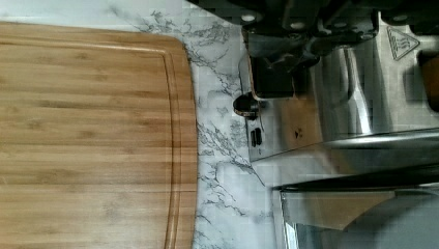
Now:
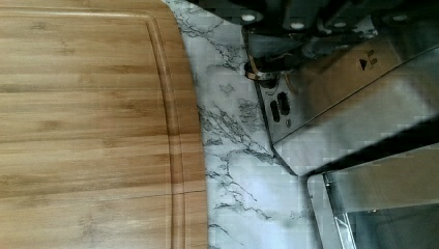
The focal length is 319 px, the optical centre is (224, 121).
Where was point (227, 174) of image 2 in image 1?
[215, 179]
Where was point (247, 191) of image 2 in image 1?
[229, 193]
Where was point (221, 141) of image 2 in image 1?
[213, 153]
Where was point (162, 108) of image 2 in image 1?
[169, 126]
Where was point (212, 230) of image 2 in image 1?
[199, 220]
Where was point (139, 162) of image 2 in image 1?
[149, 166]
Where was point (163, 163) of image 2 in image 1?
[166, 168]
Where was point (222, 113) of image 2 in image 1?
[216, 130]
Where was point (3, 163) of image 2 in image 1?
[53, 160]
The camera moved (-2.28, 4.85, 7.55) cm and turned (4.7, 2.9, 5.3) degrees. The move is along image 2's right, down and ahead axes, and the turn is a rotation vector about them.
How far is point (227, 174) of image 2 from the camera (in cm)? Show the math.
Same point in image 1: (215, 179)
Lens distortion: small
Corrected for the turn = (215, 179) rotated by (-4.7, -2.9, -5.3) degrees = (205, 208)
Parallax in y = 208 − 174 = 34 px
Pixels from centre = 208 − 121 = 87 px
Depth = (focal length × move down − pixels from centre × move ahead) ÷ parallax = (319 × 4.85 − 87 × 7.55) ÷ 34 = (1547.15 − 656.85) ÷ 34 = 890.3 ÷ 34 = 26.2 cm
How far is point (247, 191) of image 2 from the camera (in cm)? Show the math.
Same point in image 1: (229, 193)
Lens distortion: small
Corrected for the turn = (229, 193) rotated by (-4.7, -2.9, -5.3) degrees = (221, 221)
Parallax in y = 221 − 191 = 30 px
Pixels from centre = 221 − 121 = 100 px
Depth = (focal length × move down − pixels from centre × move ahead) ÷ parallax = (319 × 4.85 − 100 × 7.55) ÷ 30 = (1547.15 − 755) ÷ 30 = 792.15 ÷ 30 = 26.4 cm
